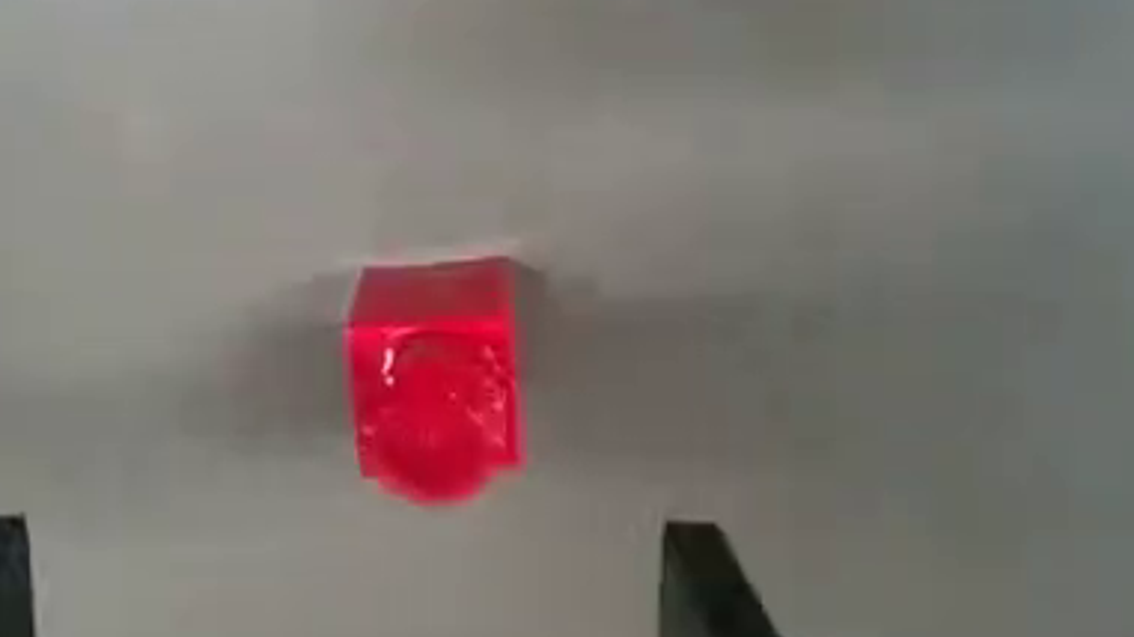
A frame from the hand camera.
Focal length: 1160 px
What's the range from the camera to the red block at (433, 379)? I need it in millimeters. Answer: 212 millimeters
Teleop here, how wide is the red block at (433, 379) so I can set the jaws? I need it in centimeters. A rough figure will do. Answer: 3 centimeters
